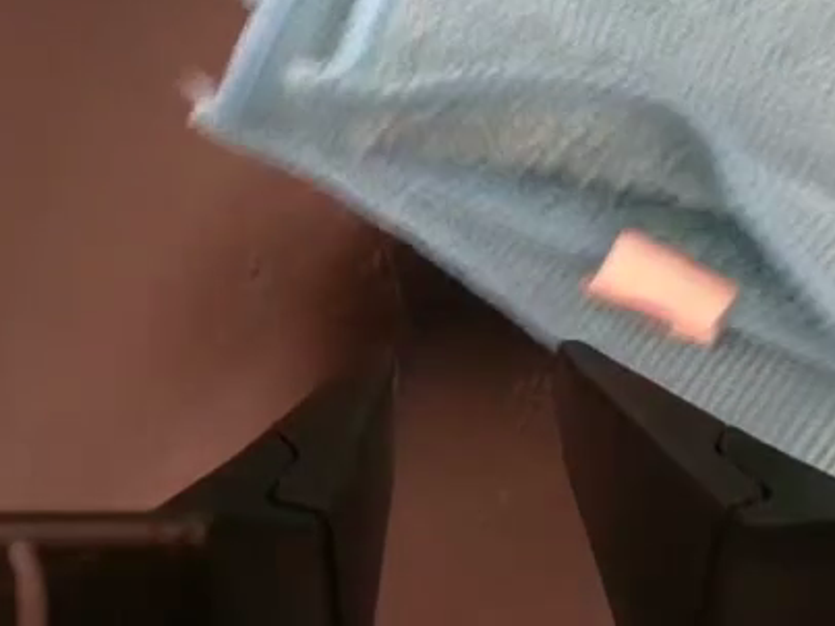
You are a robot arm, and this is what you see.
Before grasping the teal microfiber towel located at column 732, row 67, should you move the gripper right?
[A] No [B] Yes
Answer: [B] Yes
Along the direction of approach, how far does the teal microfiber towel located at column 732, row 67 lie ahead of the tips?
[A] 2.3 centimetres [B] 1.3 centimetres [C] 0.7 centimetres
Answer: [A] 2.3 centimetres
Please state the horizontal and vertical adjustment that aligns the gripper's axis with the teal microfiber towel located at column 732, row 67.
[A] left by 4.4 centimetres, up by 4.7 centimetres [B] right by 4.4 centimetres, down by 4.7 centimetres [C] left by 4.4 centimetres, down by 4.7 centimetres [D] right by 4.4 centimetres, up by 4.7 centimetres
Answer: [D] right by 4.4 centimetres, up by 4.7 centimetres
